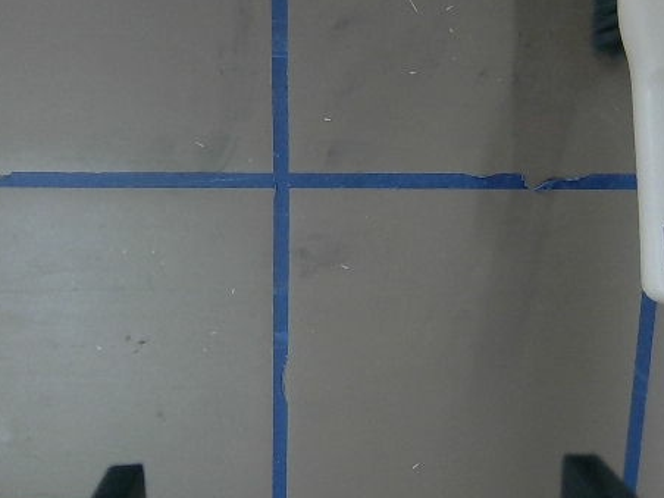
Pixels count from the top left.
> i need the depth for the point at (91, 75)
415 mm.
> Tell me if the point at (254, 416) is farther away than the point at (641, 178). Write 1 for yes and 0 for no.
1
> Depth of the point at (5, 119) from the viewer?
419 mm.
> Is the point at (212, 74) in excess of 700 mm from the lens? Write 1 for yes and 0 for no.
0
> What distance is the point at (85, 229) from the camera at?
435 mm.
